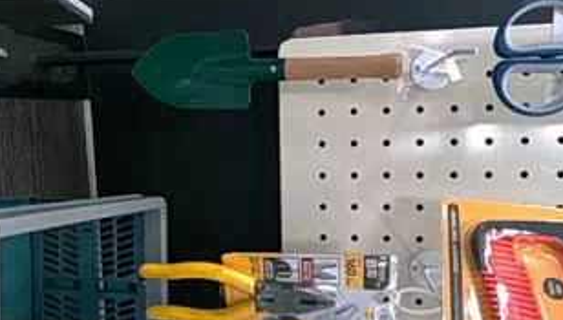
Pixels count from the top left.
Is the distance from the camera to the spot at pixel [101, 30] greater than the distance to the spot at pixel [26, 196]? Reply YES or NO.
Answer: YES
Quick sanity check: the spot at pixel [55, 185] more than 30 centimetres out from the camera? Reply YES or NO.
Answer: YES
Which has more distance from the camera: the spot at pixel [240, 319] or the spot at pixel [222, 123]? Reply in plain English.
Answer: The spot at pixel [222, 123] is the more distant one.
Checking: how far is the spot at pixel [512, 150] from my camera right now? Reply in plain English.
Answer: Approximately 33.9 centimetres.
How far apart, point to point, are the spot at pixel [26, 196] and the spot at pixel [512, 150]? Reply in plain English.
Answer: My estimate is 49.0 centimetres.
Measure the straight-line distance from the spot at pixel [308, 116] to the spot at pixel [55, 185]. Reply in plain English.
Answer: It's about 32.2 centimetres.
